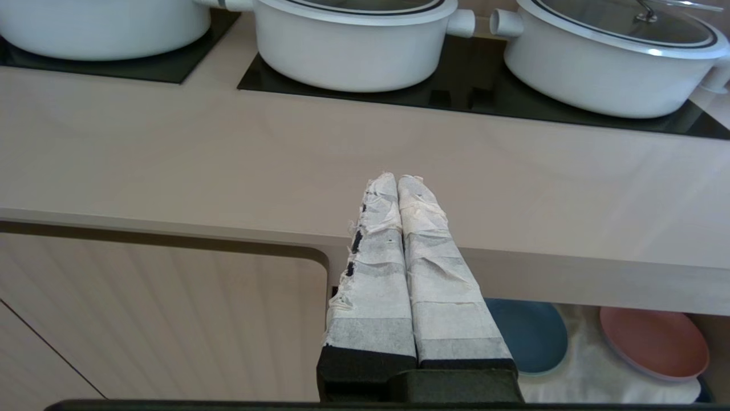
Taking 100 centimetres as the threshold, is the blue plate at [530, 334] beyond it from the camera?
no
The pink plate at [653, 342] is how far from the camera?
77.8 centimetres
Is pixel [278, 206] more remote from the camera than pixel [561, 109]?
no
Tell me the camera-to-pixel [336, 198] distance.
40.3 centimetres
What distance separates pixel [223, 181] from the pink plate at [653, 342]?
89.5 centimetres
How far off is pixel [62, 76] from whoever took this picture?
52.8 centimetres
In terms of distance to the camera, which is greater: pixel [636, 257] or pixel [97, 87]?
pixel [97, 87]
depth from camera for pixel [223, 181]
40.5 centimetres
